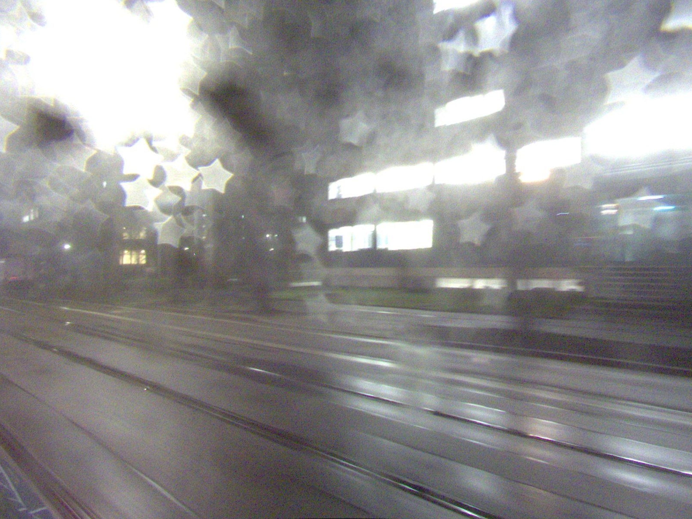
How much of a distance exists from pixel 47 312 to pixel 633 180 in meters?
21.2

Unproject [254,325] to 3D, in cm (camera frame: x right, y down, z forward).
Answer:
(-236, 165, 1115)

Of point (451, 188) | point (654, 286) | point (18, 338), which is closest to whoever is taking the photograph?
point (18, 338)

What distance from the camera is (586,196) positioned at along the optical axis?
1712cm

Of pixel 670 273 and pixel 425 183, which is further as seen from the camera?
pixel 425 183

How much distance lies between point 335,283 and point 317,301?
31.7 ft

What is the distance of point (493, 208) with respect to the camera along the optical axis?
21.3 meters

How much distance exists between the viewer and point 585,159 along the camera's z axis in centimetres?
1709

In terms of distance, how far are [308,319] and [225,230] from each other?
47810 millimetres

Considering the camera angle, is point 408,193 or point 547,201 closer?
point 547,201

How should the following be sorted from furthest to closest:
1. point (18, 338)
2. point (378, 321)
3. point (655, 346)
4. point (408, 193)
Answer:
point (408, 193), point (378, 321), point (18, 338), point (655, 346)

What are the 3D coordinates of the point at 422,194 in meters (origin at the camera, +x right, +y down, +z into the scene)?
(4.28, -3.54, 24.06)

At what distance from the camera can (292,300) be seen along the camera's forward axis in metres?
17.9

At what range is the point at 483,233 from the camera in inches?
1057

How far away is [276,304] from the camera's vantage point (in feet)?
53.3

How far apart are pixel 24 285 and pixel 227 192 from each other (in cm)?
4229

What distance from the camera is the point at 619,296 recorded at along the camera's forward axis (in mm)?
15690

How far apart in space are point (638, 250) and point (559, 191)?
171 inches

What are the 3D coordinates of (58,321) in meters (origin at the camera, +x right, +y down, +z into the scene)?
(-7.84, 1.65, 11.77)

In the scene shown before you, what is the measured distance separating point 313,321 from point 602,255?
1270 cm

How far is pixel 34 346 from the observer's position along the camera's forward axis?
8066mm

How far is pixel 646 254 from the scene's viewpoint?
15963mm

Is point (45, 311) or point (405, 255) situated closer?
point (45, 311)
